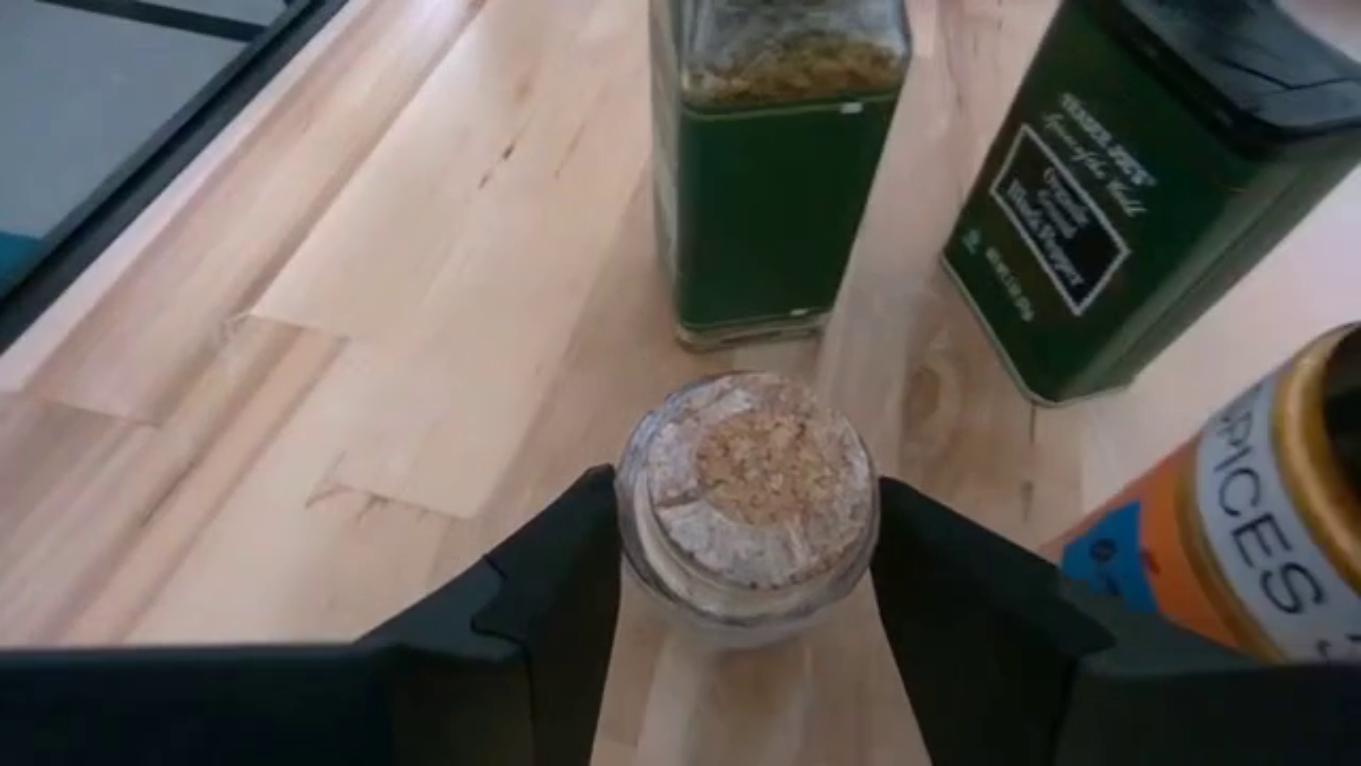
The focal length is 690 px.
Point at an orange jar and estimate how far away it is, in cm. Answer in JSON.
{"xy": [1232, 522], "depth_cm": 7.8}
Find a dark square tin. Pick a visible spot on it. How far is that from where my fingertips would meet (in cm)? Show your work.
Where the fingertips would meet: pixel (750, 506), depth ~ 10.9 cm
Dark square tin: pixel (1140, 192), depth ~ 13.3 cm
Forward = object depth - fingertip depth = 13.3 - 10.9 = 2.4 cm
Right of the fingertips ~ 7.8 cm
Down from the fingertips ~ -5.7 cm
Distance = sqrt(forward**2 + right**2 + down**2) = sqrt(2.4**2 + 7.8**2 + (-5.7)**2) = 10.0 cm
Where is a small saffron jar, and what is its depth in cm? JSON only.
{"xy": [747, 505], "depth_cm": 9.4}
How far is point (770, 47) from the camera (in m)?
0.114
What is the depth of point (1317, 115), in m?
0.111
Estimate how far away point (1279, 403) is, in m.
0.077
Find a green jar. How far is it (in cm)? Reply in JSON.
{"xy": [777, 158], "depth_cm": 13.1}
